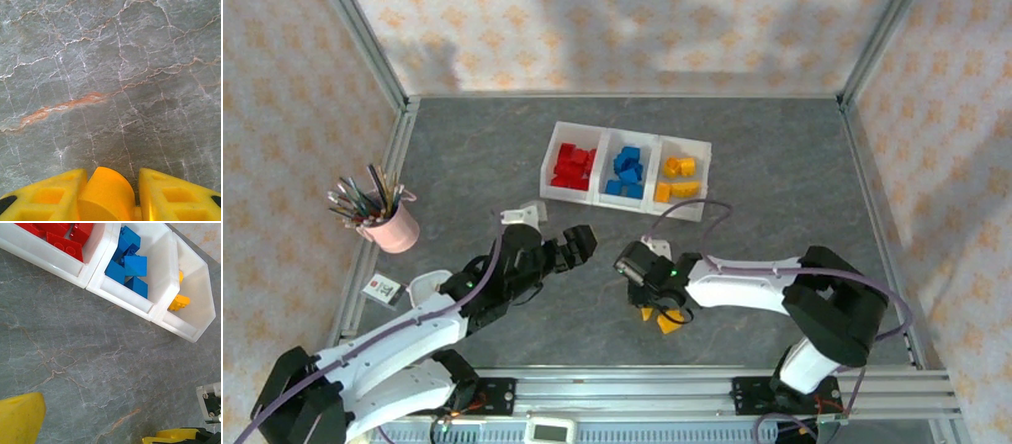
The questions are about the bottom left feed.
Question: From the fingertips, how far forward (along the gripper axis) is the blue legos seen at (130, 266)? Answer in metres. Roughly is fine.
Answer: 0.24 m.

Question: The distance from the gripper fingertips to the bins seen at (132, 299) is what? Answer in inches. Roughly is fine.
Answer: 8 in.

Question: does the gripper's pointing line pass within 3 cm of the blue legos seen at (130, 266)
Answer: No.

